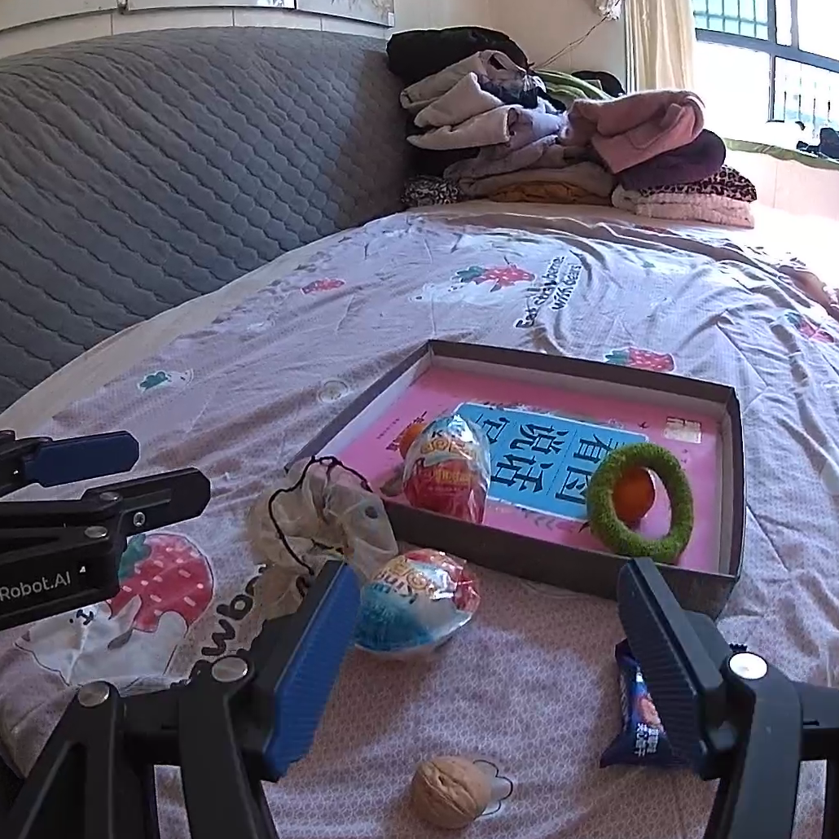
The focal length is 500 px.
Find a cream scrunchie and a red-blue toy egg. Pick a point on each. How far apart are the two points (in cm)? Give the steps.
Cream scrunchie: pixel (318, 521), depth ≈ 28.2 cm
Red-blue toy egg: pixel (449, 471), depth ≈ 30.6 cm
Offset across the image ≈ 8.2 cm
Depth offset = 30.6 - 28.2 = 2.4 cm
Total distance = √(offset across the image² + depth offset²) = √(8.2² + 2.4²) = 8.5 cm
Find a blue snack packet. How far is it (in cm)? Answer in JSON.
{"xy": [634, 717], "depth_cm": 19.0}
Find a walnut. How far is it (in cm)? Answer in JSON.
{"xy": [450, 792], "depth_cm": 16.8}
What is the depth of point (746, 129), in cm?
230.4
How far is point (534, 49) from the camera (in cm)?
217.0
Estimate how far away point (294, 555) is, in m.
0.250
